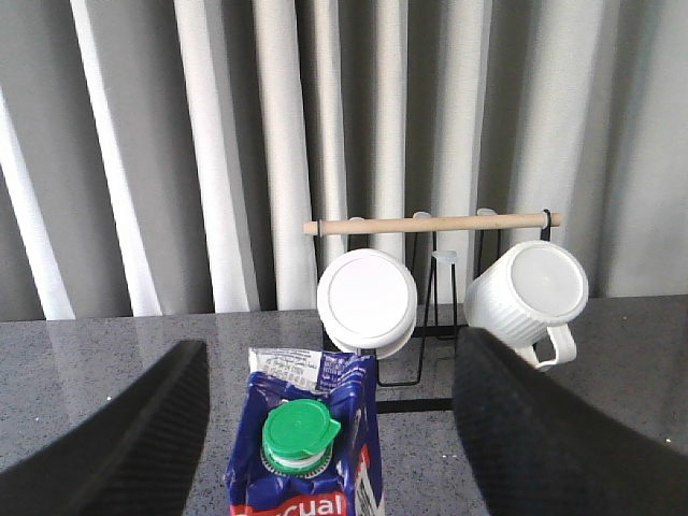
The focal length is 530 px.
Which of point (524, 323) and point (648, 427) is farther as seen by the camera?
point (648, 427)

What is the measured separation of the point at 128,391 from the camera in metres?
0.088

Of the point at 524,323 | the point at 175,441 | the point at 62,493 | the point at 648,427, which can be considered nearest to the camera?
the point at 62,493

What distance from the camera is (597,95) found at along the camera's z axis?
1.980 ft

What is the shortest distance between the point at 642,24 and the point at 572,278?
353 mm

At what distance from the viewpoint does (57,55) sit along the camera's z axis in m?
0.583

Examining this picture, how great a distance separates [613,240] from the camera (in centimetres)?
69.9

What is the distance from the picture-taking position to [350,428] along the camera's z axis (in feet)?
0.763

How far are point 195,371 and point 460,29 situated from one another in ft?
1.765

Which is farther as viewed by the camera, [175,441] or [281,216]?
[281,216]

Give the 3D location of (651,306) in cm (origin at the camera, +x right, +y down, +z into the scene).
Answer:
(39.2, 9.3, 67.9)

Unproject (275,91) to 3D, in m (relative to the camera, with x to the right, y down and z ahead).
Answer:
(-0.073, -0.151, 0.560)

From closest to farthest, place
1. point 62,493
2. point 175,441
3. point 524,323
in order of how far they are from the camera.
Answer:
point 62,493 < point 175,441 < point 524,323

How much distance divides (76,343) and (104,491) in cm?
65.3

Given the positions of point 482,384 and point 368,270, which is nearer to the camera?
point 482,384

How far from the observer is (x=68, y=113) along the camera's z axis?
1.991 ft

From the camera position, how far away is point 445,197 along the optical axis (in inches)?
25.00

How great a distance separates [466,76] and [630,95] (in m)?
0.219

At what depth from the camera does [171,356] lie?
100mm

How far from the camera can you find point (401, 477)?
1.444 feet

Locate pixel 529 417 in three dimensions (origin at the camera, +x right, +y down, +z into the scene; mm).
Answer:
(28, 28, 81)

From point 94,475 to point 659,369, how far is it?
0.628 metres

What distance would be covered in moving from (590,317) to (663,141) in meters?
0.231
